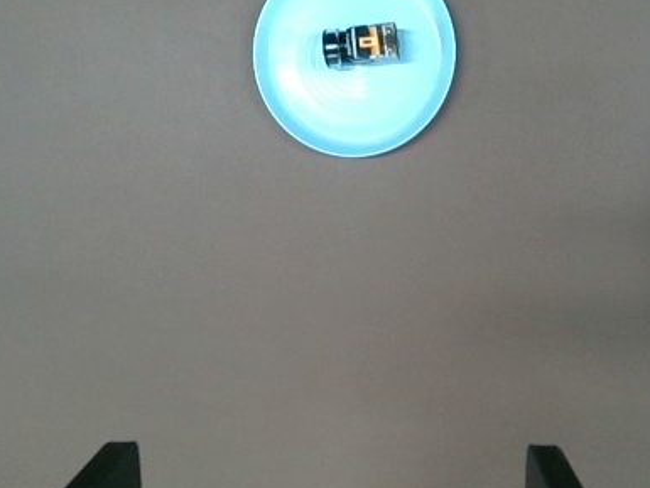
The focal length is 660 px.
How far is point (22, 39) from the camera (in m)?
0.639
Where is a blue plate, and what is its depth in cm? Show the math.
Location: (318, 107)
Endpoints: (254, 53), (456, 53)
Apparent size = 456 − 254 = 202 px
Physical size ≈ 18.6 cm
Distance = focal length × physical size ÷ apparent size = 660 × 18.6 ÷ 202 = 60.8 cm
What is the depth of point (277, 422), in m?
0.671
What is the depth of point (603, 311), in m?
0.622
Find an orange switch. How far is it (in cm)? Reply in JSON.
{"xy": [358, 46], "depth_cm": 57.4}
